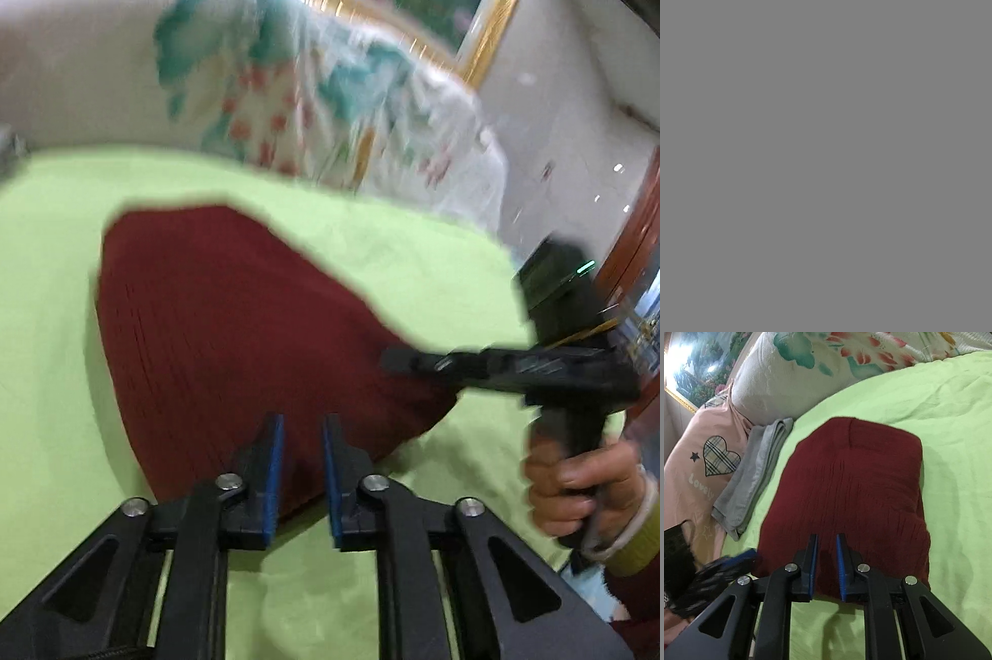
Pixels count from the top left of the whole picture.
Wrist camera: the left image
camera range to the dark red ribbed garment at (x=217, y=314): 0.16m
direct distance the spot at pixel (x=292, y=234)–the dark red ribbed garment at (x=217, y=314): 0.28m
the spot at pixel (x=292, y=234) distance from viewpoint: 0.41m
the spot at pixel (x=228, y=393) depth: 0.14m
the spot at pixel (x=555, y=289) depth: 0.17m
